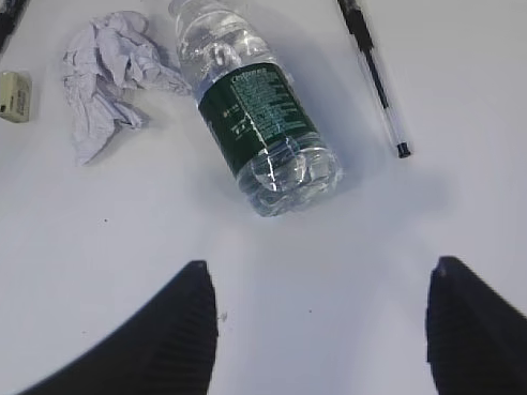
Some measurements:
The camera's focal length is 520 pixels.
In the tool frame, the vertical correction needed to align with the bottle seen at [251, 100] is 22 mm down.
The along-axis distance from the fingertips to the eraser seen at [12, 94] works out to 268 mm.
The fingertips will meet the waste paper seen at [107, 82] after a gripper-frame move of 141 mm to the left, 27 mm down and 262 mm forward.
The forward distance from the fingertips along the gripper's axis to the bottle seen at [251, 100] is 203 mm.
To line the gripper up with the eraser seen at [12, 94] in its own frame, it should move 210 mm to the left and 37 mm down.
